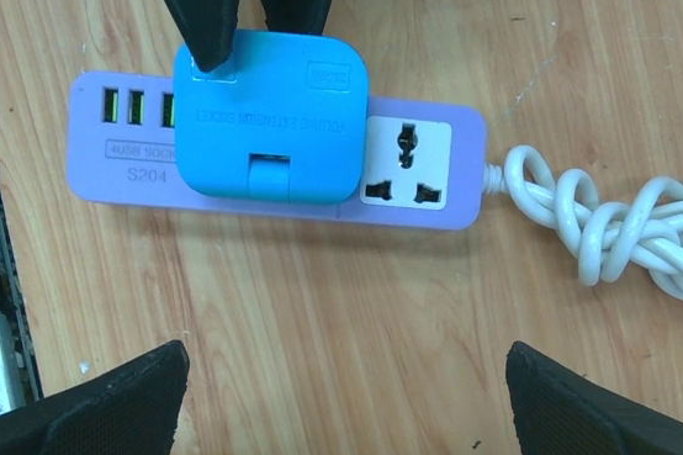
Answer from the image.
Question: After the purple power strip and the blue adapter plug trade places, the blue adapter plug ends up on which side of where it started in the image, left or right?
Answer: left

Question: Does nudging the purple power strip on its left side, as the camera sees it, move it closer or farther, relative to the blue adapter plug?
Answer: closer

